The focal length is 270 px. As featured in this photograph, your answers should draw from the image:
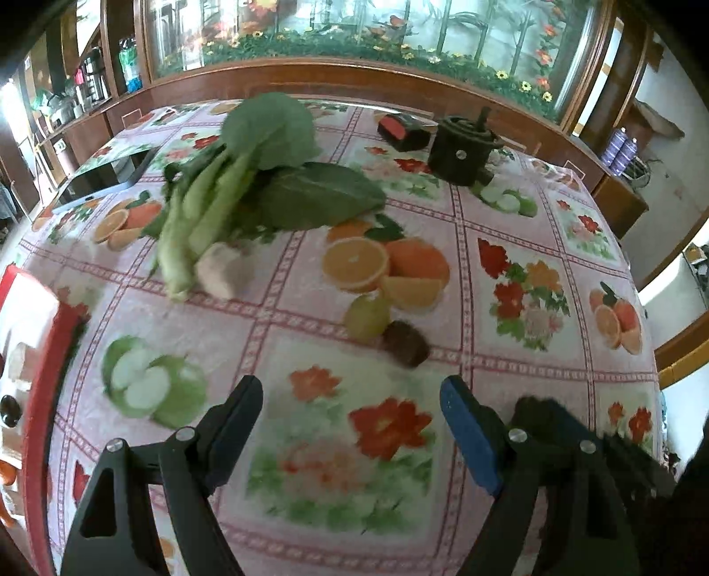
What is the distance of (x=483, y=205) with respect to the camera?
23.1cm

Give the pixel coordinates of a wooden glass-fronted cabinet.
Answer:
[354,40]

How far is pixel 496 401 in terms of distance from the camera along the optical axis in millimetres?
139

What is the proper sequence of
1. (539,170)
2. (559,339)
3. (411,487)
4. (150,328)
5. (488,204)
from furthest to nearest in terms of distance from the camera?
(539,170)
(488,204)
(559,339)
(150,328)
(411,487)

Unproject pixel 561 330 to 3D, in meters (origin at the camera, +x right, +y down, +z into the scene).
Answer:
(0.165, 0.020, 0.166)

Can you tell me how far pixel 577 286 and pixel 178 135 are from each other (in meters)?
0.49

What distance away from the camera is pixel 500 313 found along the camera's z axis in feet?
0.56

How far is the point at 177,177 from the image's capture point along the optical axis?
15.8cm

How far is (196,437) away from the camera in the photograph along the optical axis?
67mm

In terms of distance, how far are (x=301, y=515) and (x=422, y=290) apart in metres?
0.15

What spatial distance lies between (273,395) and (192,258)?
0.09 meters

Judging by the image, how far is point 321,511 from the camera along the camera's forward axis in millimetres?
103

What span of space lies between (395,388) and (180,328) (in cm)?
12.9

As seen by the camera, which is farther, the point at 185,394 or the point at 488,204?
the point at 488,204

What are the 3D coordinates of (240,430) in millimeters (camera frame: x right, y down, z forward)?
(-40, 45, 86)

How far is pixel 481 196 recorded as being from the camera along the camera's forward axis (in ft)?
0.79

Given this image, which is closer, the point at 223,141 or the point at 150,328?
the point at 150,328

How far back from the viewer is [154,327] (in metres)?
0.14
